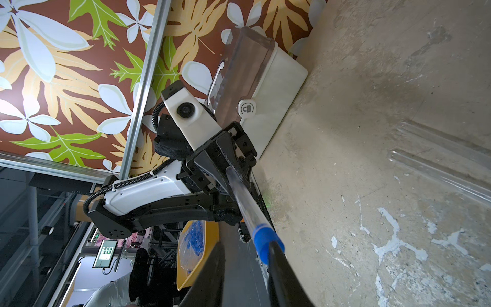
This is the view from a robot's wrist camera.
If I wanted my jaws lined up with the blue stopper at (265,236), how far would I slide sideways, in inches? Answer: About 0.5 inches right.
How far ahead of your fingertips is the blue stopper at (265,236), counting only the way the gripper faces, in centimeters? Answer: Approx. 0.9 centimeters.
